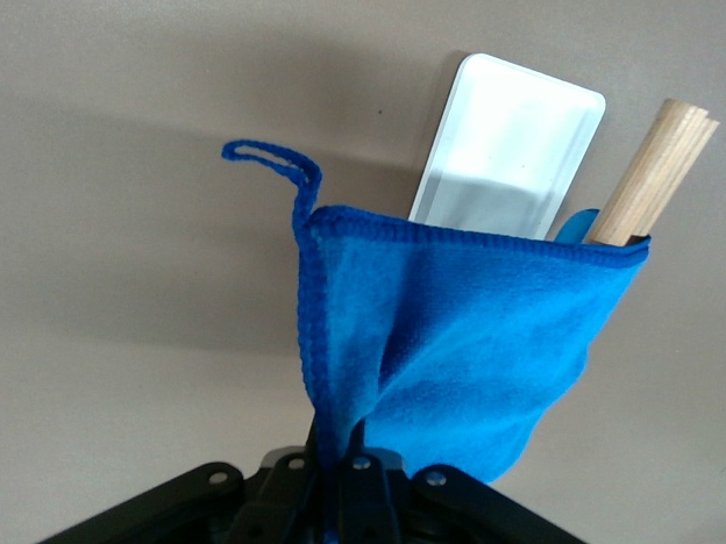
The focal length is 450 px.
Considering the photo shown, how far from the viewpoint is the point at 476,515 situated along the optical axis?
9.6 centimetres

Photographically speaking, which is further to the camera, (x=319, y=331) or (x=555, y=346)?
(x=555, y=346)

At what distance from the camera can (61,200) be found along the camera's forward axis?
263 mm

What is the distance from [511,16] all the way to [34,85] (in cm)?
26.7

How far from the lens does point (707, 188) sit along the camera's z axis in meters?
0.361

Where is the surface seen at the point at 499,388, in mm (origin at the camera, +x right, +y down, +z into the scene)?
(61, 52, 199)

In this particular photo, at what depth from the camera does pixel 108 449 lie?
35.4 centimetres

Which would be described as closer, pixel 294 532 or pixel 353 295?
pixel 294 532

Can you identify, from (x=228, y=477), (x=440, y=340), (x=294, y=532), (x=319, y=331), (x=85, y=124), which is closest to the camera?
(x=294, y=532)

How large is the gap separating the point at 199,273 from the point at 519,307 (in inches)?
8.39

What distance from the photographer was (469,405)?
194mm

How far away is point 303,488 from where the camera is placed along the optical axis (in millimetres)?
108

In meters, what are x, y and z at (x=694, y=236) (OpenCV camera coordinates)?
(0.285, -0.031, 0.382)

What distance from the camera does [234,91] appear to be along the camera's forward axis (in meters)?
0.256

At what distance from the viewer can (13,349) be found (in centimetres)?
29.9

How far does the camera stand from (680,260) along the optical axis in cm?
39.2

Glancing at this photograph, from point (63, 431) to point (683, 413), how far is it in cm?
61.7

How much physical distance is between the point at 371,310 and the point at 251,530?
2.96 inches

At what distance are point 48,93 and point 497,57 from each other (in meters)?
0.255

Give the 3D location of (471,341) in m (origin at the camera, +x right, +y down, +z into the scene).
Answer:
(0.043, 0.027, 0.178)

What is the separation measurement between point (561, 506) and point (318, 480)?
21.58 inches

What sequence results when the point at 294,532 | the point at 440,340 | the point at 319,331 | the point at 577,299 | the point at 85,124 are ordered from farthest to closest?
the point at 85,124 > the point at 577,299 > the point at 440,340 > the point at 319,331 > the point at 294,532
